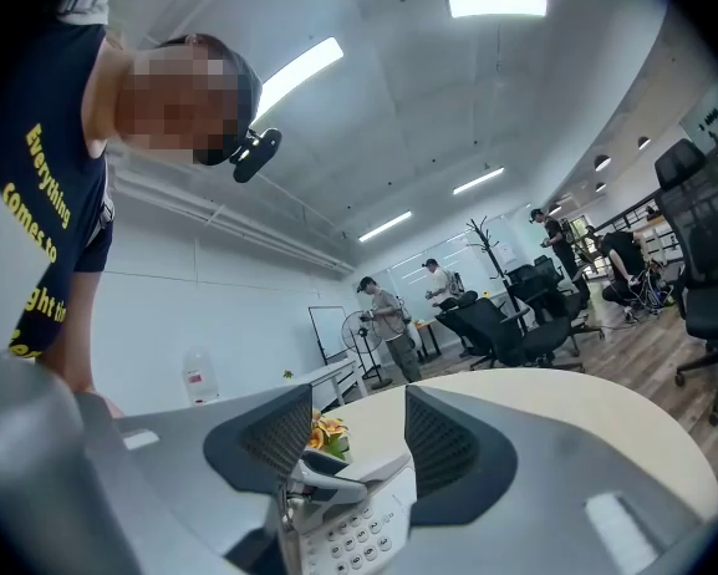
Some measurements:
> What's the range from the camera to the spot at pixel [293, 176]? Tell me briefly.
About 2.84 m from the camera.
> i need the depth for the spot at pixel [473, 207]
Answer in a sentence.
I'd say 4.13 m.
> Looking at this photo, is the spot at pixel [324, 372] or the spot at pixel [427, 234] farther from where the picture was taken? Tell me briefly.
The spot at pixel [427, 234], by depth.
